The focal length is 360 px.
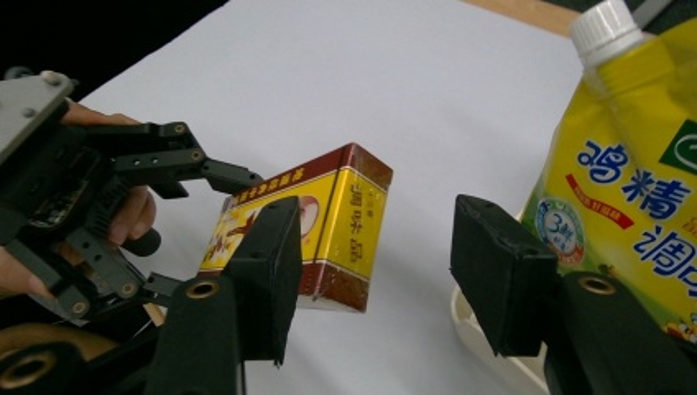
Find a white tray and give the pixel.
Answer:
(477,346)

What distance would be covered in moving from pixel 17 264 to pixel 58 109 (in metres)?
0.083

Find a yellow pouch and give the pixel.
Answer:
(632, 198)

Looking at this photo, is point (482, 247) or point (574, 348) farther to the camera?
point (482, 247)

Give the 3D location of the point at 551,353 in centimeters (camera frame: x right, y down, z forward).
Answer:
(4.1, 3.1, 7.1)

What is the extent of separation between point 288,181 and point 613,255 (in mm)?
164

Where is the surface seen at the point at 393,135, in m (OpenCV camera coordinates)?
(0.048, -0.065, 0.378)

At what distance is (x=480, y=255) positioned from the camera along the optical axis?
85 millimetres

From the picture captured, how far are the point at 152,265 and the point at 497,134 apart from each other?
365mm

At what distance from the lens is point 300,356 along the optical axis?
28.3cm

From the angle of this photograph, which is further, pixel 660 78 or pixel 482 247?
pixel 660 78

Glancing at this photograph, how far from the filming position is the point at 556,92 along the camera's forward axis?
1.215 ft

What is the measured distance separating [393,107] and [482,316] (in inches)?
13.36

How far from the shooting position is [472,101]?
15.12 inches

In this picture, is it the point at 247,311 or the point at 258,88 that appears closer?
the point at 247,311

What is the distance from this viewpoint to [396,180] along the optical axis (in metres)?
0.350

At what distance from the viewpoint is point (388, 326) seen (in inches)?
11.15

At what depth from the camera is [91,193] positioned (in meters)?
0.192

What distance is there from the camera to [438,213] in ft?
1.066
